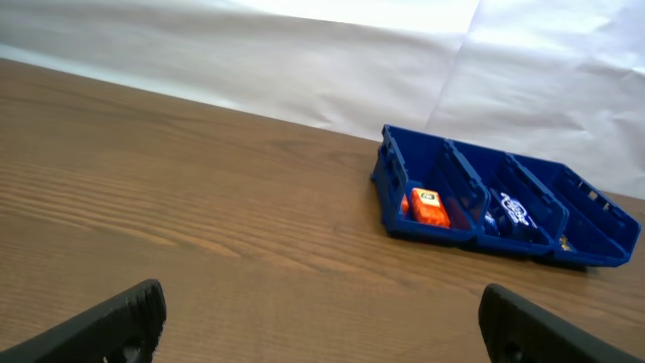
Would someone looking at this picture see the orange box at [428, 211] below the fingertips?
No

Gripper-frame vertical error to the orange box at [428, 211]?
Down 0.135 m

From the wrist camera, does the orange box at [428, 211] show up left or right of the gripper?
Right

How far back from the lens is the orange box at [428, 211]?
0.398 m

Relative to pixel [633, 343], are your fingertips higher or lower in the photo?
Higher

